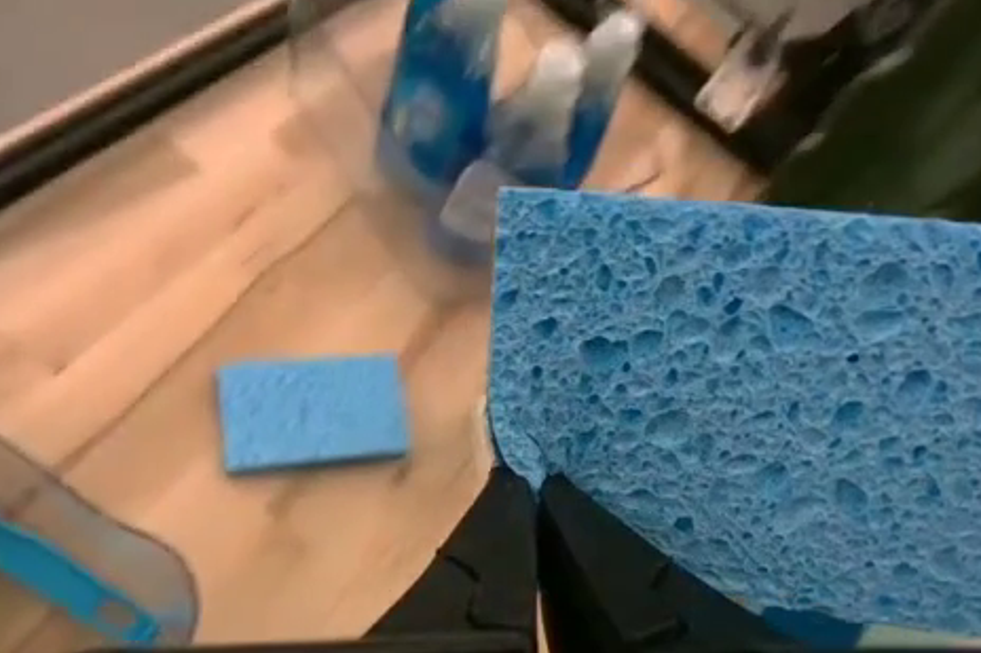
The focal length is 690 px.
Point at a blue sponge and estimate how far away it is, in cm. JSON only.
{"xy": [834, 389], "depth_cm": 10.8}
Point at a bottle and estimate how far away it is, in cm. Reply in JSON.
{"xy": [616, 36], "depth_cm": 40.0}
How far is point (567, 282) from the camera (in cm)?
11.1
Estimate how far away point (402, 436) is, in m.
0.403
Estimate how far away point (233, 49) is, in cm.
49.1
